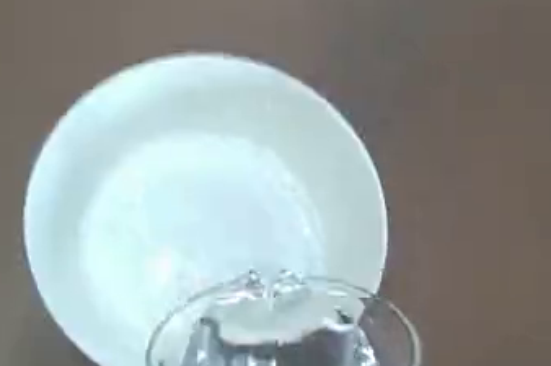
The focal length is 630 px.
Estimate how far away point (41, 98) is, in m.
0.249
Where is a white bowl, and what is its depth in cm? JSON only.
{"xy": [202, 169], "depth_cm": 24.3}
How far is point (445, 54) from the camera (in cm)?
30.8
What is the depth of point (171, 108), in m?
0.231
